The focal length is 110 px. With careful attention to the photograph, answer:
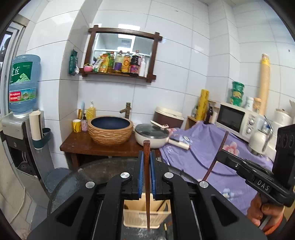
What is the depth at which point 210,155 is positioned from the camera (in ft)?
2.661

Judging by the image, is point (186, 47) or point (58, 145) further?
point (186, 47)

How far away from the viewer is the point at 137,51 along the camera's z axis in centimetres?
89.9

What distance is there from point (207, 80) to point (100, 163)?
1463mm

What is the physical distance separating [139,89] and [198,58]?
33.68 inches

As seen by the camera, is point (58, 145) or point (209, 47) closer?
point (58, 145)

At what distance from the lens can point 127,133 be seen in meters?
0.842

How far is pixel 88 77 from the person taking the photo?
0.952 meters

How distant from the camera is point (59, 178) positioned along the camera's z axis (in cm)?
61.6

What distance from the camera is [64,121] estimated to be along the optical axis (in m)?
0.749

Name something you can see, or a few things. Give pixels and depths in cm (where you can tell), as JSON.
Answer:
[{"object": "dark wooden chopstick", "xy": [147, 184]}, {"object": "white lidded pan", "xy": [153, 135], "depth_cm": 83.1}, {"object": "cream slotted utensil basket", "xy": [146, 216]}, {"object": "microwave", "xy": [237, 120], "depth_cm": 74.1}, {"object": "water dispenser", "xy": [24, 118]}, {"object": "purple floral cloth", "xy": [202, 153], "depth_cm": 83.7}]

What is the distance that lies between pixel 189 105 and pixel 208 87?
13.95 inches

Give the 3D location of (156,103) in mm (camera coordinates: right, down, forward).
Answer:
(99, -228, 1211)

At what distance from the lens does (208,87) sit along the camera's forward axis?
4.002 feet

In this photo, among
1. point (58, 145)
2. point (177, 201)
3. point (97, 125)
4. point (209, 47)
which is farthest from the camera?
point (209, 47)

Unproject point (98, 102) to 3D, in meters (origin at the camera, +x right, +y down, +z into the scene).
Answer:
(-0.500, -0.219, 1.061)

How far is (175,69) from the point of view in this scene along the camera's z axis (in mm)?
1131

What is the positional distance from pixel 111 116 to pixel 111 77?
393mm
